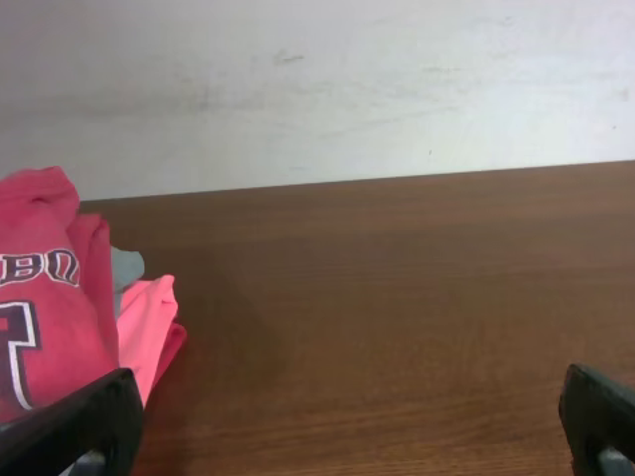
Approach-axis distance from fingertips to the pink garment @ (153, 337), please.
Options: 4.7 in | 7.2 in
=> 7.2 in
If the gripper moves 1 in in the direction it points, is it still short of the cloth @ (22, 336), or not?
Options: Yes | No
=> Yes
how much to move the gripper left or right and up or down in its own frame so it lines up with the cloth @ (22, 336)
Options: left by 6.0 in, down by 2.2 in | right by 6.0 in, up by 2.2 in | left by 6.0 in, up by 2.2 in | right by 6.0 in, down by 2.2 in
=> left by 6.0 in, down by 2.2 in
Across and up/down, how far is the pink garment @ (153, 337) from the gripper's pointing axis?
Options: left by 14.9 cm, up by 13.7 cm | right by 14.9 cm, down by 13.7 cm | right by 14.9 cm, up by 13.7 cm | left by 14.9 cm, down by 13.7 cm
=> left by 14.9 cm, down by 13.7 cm
